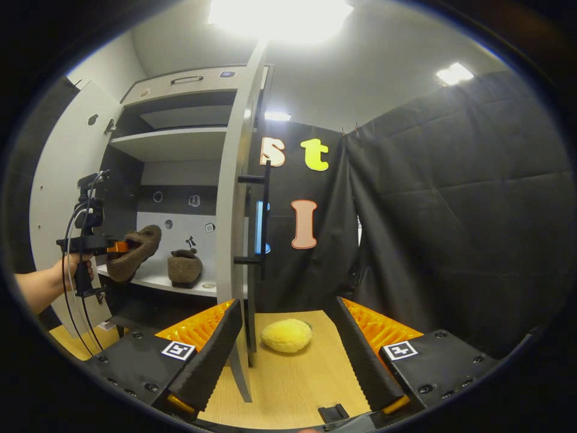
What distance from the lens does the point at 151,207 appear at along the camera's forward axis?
0.63 m

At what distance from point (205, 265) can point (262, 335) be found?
1.218 feet

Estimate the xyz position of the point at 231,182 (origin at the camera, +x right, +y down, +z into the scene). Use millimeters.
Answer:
(-52, -35, 165)

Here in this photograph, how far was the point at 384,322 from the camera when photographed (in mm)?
94

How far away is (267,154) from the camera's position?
3.571ft

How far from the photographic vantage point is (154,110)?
1.478 feet

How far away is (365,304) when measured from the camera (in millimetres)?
913

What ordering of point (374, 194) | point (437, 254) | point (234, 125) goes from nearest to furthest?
point (234, 125) → point (437, 254) → point (374, 194)

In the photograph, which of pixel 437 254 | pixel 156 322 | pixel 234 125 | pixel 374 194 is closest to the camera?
pixel 234 125

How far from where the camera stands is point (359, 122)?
3.798 feet

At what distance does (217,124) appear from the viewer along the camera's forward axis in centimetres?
64.7

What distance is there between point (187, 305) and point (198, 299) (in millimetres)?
57

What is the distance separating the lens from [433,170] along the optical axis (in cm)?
60.9

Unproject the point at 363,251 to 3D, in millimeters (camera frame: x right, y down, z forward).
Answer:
(431, 228, 1027)

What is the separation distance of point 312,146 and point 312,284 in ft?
3.21

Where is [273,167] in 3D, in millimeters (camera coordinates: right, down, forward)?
(-89, -325, 1087)

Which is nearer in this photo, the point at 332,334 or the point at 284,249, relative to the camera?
the point at 332,334

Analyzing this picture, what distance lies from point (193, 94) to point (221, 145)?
222 mm

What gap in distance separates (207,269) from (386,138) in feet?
3.64

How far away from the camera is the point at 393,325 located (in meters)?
0.09

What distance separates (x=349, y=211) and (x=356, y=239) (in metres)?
0.19

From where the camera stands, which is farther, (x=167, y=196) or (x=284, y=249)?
(x=284, y=249)

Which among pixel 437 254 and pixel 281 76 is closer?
pixel 437 254
